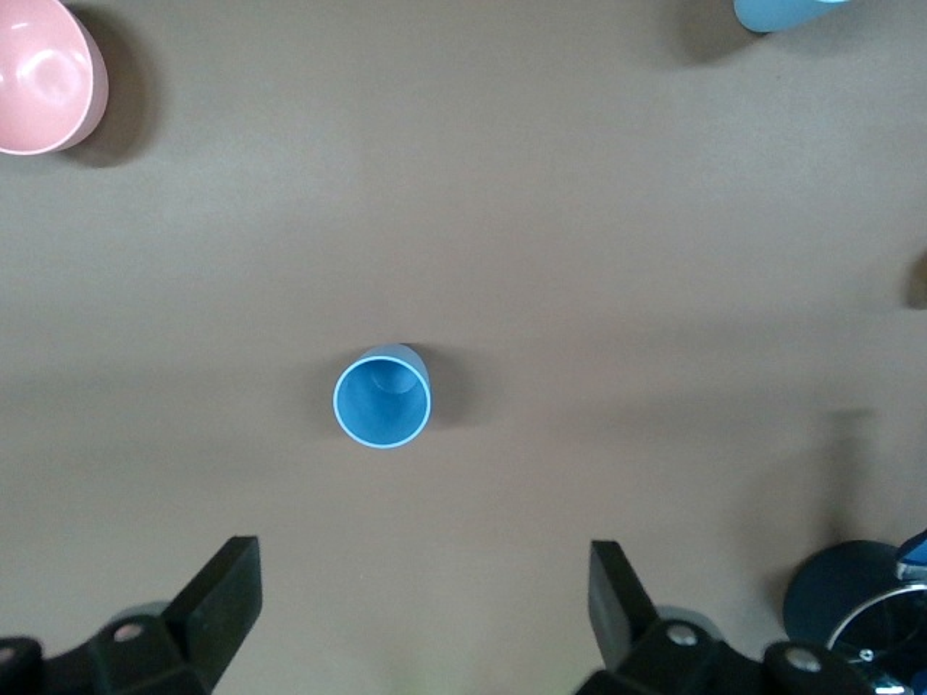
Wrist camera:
How far is the sky-blue cup seen at <381, 398> from my fingertips? (in m)
0.381 metres
